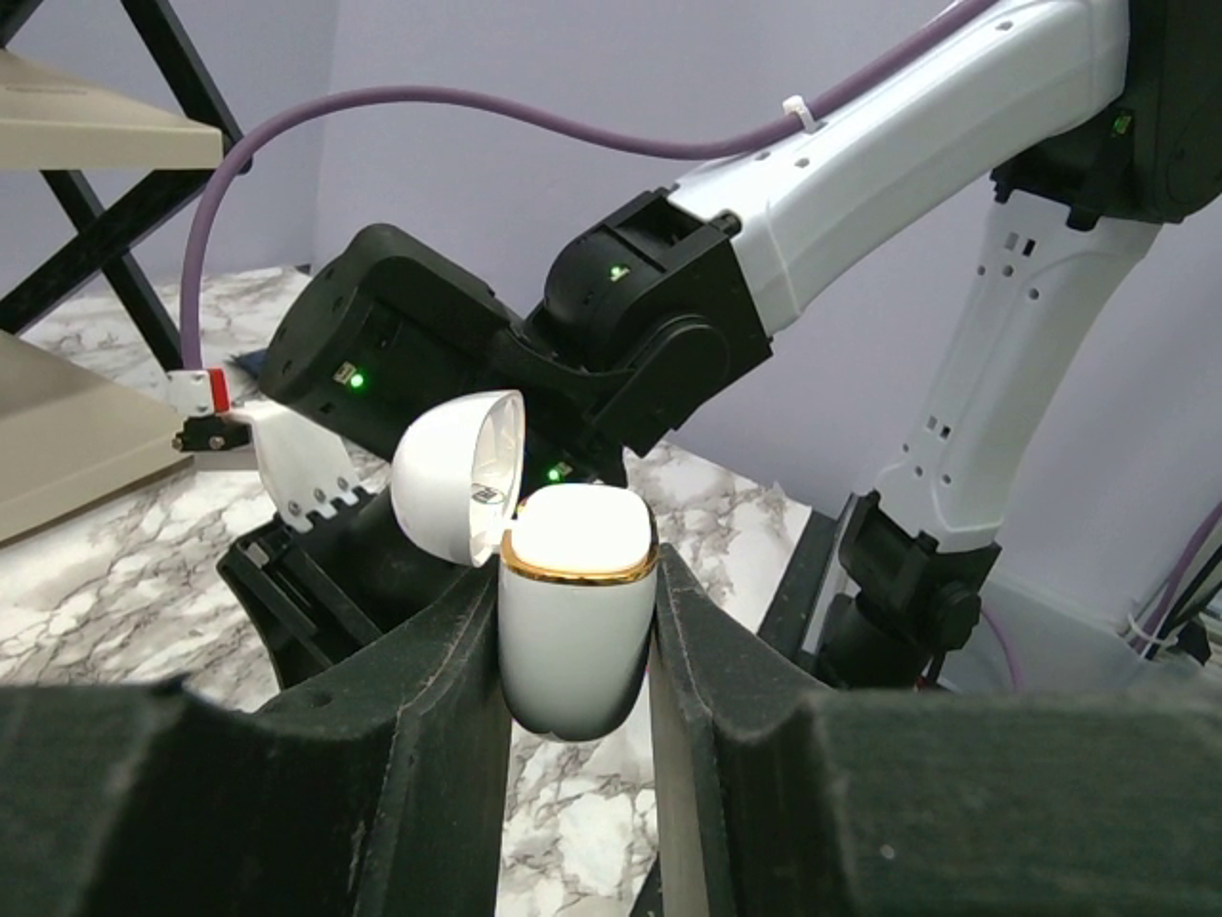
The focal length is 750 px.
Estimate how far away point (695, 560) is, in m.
0.624
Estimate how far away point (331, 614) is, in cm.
29.8
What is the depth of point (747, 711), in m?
0.072
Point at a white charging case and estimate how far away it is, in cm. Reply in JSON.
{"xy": [579, 549], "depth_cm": 10.5}
